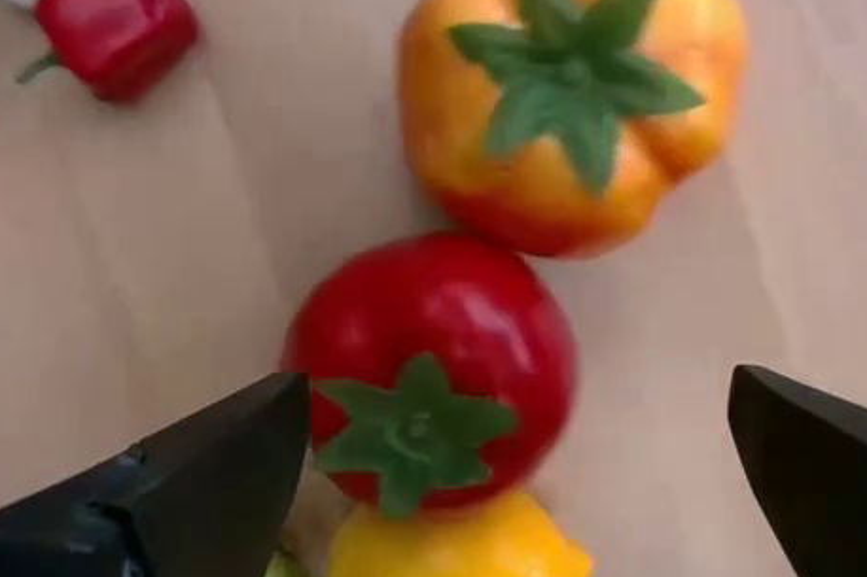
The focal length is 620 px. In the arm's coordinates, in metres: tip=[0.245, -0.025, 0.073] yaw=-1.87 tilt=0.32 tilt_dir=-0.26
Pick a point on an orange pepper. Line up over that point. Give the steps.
Orange pepper: pixel (568, 89)
Spot straight below the gripper: (511, 374)
Error right in the picture ≈ 0.011 m
Error up in the picture ≈ 0.059 m
Picture right, in the arm's axes = (cos(yaw), sin(yaw)) = (cos(-1.87), sin(-1.87)) = (-0.295, -0.956)
Picture up, in the arm's axes = (-sin(yaw), cos(yaw)) = (0.956, -0.295)
Move = error right · picture right + error up · picture up = 0.011 · (-0.295, -0.956) + 0.059 · (0.956, -0.295) = (0.053, -0.028) m
New position = tip + move = (0.245, -0.025) + (0.053, -0.028) = (0.298, -0.053) m
Length of the move = √(0.053² + (-0.028)²) = 0.060 m
Lined up already (within 0.02 m)? 0.060 ≥ 0.02, so no
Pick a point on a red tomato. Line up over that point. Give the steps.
Red tomato: pixel (424, 375)
Spot straight below the gripper: (511, 374)
Error right in the picture ≈ -0.018 m
Error up in the picture ≈ 0.001 m
Picture right, in the arm's axes = (cos(yaw), sin(yaw)) = (cos(-1.87), sin(-1.87)) = (-0.295, -0.956)
Picture up, in the arm's axes = (-sin(yaw), cos(yaw)) = (0.956, -0.295)
Move = error right · picture right + error up · picture up = -0.018 · (-0.295, -0.956) + 0.001 · (0.956, -0.295) = (0.006, 0.017) m
New position = tip + move = (0.245, -0.025) + (0.006, 0.017) = (0.251, -0.008) m
Length of the move = √(0.006² + 0.017²) = 0.018 m
Lined up already (within 0.02 m)? 0.018 < 0.02, so yes
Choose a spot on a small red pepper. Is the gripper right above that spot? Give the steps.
Small red pepper: pixel (114, 29)
Spot straight below the gripper: (511, 374)
Error right in the picture ≈ -0.101 m
Error up in the picture ≈ 0.084 m
Picture right, in the arm's axes = (cos(yaw), sin(yaw)) = (cos(-1.87), sin(-1.87)) = (-0.295, -0.956)
Picture up, in the arm's axes = (-sin(yaw), cos(yaw)) = (0.956, -0.295)
Move = error right · picture right + error up · picture up = -0.101 · (-0.295, -0.956) + 0.084 · (0.956, -0.295) = (0.110, 0.072) m
New position = tip + move = (0.245, -0.025) + (0.110, 0.072) = (0.355, 0.047) m
Length of the move = √(0.110² + 0.072²) = 0.131 m
Lined up (within 0.02 m)? 0.131 ≥ 0.02, so no
